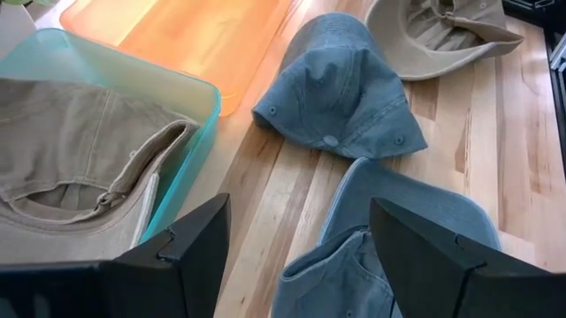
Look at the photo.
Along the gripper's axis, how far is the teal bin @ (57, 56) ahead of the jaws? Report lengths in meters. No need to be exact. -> about 0.21 meters
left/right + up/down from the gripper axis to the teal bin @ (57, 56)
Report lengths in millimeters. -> 240 millimeters left and 57 millimeters up
